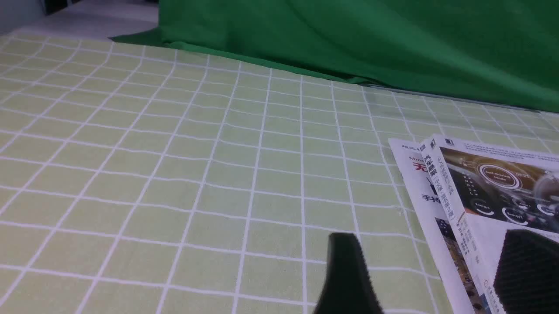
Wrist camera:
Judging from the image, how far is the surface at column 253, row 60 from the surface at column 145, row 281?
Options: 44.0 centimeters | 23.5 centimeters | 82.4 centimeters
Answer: 44.0 centimeters
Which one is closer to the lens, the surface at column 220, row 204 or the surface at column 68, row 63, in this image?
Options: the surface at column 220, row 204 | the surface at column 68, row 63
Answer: the surface at column 220, row 204
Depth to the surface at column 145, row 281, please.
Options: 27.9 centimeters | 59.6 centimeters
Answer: 27.9 centimeters
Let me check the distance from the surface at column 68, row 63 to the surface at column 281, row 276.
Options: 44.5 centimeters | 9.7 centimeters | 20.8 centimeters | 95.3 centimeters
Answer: 44.5 centimeters
